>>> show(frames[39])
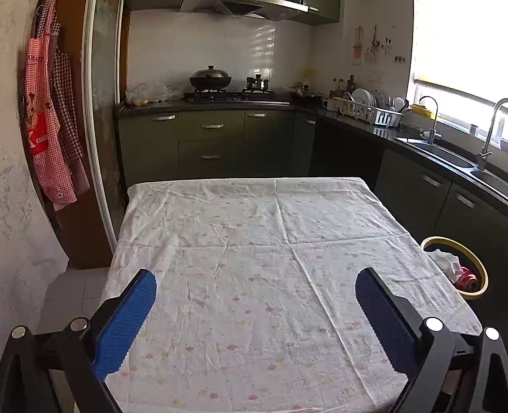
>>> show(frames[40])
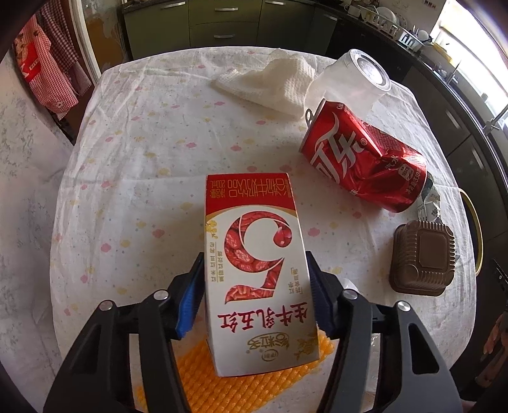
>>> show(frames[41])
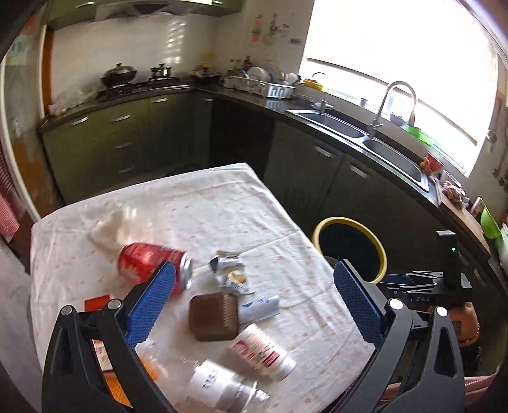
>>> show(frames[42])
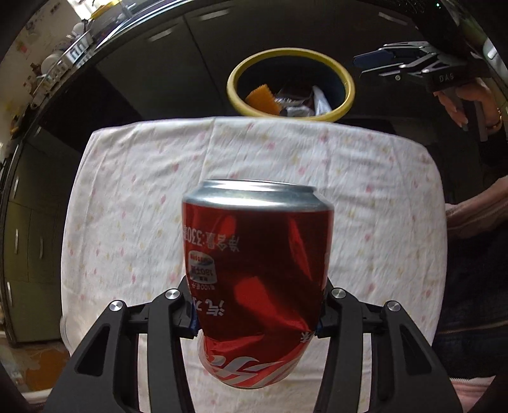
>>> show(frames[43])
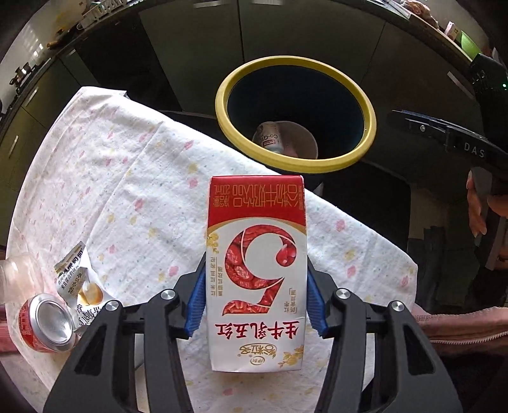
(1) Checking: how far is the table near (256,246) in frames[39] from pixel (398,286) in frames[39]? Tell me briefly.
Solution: They're about 260 mm apart.
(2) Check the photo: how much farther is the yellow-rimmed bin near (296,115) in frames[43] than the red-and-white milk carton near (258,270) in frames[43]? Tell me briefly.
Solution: Roughly 268 mm farther from the camera.
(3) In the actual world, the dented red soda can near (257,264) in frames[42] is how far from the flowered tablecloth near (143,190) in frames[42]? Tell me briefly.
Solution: Close to 218 mm.
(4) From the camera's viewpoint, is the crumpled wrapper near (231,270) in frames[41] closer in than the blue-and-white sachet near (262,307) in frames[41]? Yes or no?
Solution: No
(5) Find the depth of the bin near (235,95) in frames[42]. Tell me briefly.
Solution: About 311 mm from the camera.
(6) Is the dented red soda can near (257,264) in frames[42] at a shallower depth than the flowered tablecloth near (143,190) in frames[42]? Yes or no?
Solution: Yes
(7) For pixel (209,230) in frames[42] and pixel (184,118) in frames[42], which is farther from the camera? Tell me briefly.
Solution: Pixel (184,118) in frames[42] is further.
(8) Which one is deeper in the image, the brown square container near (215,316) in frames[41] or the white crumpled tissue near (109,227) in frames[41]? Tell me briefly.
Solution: The white crumpled tissue is further away.
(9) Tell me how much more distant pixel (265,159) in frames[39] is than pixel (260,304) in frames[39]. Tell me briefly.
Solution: Pixel (265,159) in frames[39] is farther by 1525 mm.
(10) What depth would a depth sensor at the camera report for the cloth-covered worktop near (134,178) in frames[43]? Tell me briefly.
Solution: Close to 155 mm.
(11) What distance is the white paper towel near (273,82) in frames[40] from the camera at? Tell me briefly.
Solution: Roughly 183 mm from the viewpoint.
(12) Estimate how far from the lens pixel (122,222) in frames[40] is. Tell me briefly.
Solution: Depth: 132 mm.
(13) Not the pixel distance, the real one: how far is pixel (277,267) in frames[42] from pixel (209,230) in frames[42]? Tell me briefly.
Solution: I'd say 26 mm.
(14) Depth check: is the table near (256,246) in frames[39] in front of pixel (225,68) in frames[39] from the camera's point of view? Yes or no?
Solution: Yes
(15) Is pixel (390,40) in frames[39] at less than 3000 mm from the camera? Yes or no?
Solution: Yes
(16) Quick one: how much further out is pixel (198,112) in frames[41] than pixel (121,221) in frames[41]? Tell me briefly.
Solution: 1102 mm.
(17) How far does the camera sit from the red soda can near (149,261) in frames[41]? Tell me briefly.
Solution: It's 243 mm away.
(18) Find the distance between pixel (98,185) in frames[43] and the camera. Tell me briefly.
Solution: Close to 157 mm.
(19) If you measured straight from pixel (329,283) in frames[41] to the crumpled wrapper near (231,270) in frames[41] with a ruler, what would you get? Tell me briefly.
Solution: That's roughly 183 mm.
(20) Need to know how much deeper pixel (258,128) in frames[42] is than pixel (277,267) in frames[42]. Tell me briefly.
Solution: About 153 mm further away.
